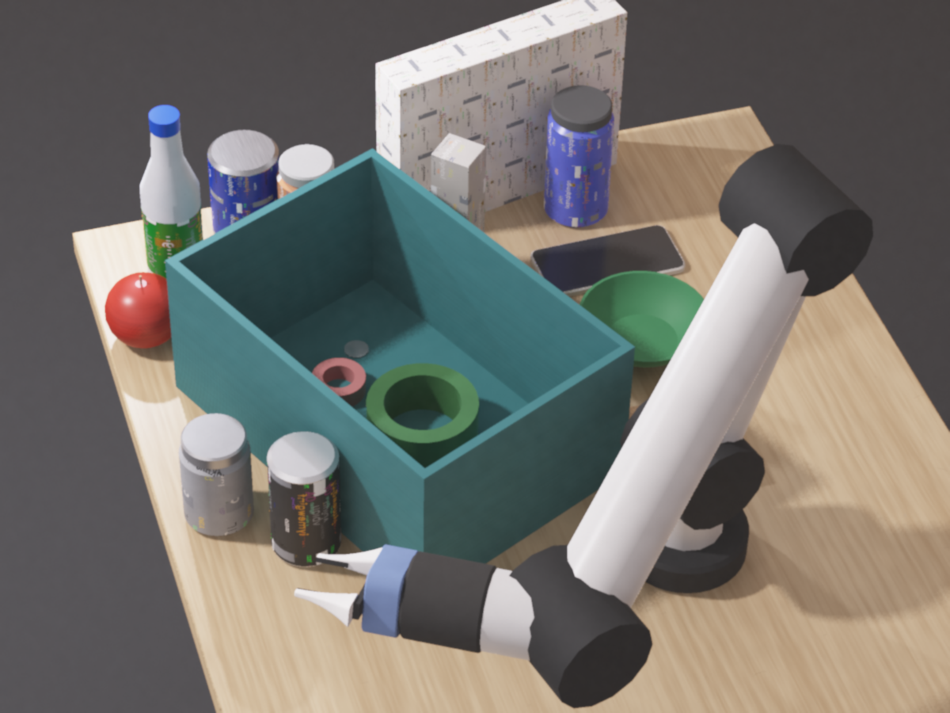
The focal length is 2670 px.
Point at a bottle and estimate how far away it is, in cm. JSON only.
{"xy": [169, 194], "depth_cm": 266.2}
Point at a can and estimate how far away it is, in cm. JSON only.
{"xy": [304, 497], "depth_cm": 243.8}
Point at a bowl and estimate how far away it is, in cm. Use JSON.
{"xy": [645, 312], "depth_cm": 276.3}
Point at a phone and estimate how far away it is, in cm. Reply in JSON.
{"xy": [607, 258], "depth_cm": 281.8}
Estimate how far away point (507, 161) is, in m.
2.848
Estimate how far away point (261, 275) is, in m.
2.662
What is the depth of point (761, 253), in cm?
226.5
